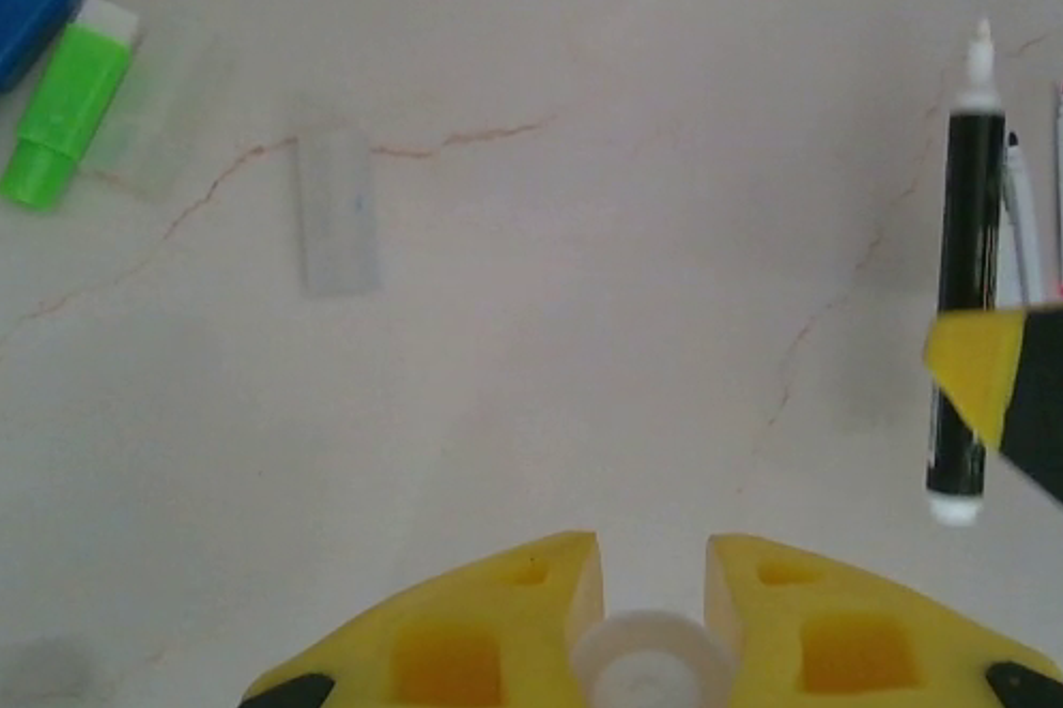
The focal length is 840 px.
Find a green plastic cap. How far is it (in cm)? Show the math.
Position in the image: (63, 101)
Opposite edges: (18, 204), (117, 7)
Size in the image = √((117 - 18)² + (204 - 7)²) = 220 px
Physical size ≈ 4.2 cm
Distance = focal length · physical size / size in the image = 840 · 4.2 / 220 = 16.0 cm
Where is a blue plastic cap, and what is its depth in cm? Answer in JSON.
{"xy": [16, 7], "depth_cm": 15.3}
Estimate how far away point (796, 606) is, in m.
0.073
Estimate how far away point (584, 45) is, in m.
0.229
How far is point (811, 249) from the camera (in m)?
0.263
